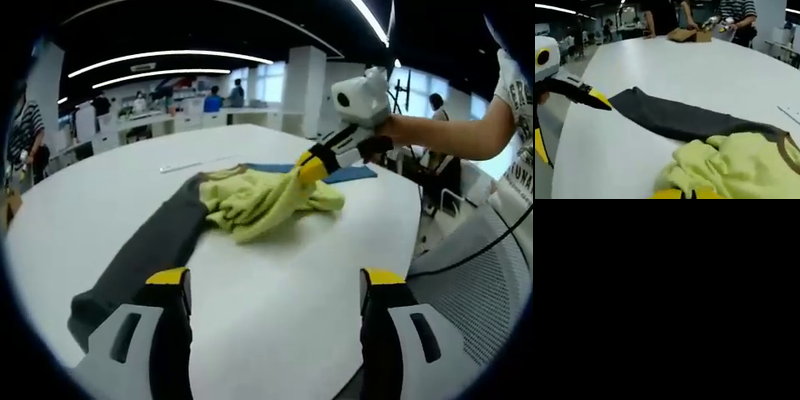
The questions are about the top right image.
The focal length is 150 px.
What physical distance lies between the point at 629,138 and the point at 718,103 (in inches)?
9.22

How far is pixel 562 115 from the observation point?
0.375 meters

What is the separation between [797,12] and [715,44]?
479.6 centimetres

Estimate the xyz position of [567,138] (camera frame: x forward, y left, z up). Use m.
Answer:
(0.293, 0.237, -0.081)

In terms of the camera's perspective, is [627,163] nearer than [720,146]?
No

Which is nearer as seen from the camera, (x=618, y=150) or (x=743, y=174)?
(x=743, y=174)

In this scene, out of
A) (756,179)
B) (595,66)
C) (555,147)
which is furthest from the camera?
(595,66)

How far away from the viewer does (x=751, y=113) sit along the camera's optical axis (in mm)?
337

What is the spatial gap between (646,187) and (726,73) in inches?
20.18

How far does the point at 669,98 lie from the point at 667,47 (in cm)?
67.9

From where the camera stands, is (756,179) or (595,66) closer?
(756,179)

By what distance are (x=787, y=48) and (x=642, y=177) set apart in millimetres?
2470

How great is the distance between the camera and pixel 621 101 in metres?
0.411

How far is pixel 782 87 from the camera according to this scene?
0.470 metres

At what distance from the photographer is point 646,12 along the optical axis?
145.5 cm

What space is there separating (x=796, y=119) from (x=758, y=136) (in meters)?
0.192

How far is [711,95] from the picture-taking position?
0.420 m

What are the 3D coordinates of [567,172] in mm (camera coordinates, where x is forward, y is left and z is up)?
(214, 190, -124)

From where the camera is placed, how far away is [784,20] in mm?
2153

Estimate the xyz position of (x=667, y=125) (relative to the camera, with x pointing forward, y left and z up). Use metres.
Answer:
(0.305, 0.000, -0.052)

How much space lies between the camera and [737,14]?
1.260 meters

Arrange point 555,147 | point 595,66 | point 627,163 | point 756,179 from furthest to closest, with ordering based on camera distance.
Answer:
point 595,66, point 555,147, point 627,163, point 756,179

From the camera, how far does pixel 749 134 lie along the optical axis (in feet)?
0.770
